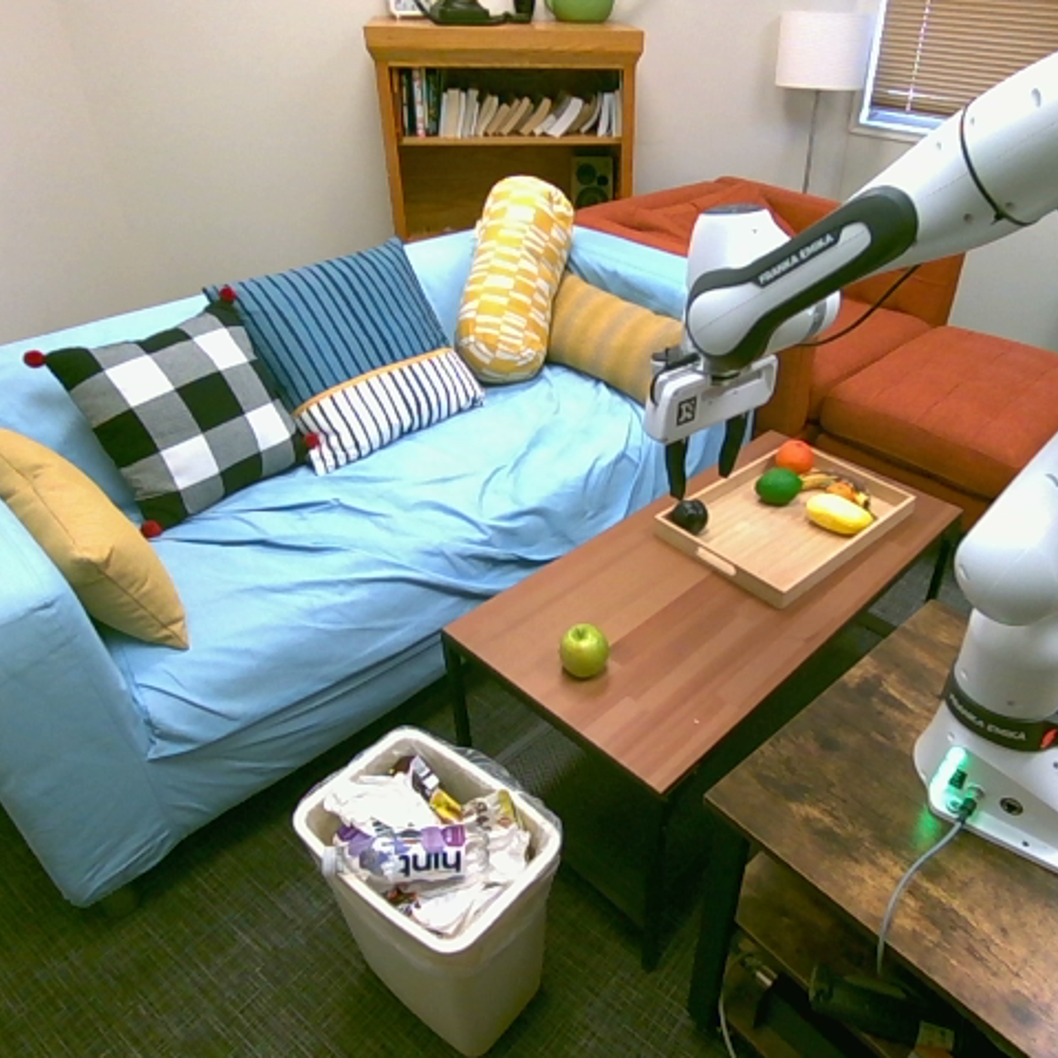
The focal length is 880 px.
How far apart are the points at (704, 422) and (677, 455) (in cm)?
5.1
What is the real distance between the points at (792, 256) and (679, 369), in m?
0.240
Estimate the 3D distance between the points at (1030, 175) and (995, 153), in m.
0.032
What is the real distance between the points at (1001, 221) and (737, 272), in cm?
23.5
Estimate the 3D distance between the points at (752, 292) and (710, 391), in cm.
22.4
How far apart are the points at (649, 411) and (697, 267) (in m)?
0.169
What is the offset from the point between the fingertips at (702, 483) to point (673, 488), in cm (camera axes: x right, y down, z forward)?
-3.9, 0.7, -2.9
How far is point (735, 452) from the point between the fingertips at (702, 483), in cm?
5.9
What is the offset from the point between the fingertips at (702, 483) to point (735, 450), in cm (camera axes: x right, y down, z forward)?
4.3, -4.3, -0.1
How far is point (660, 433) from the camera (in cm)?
102.3
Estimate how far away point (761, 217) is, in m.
0.940
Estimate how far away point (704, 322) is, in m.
0.873
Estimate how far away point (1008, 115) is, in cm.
67.5
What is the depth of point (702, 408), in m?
1.051
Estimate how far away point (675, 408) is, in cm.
101.7
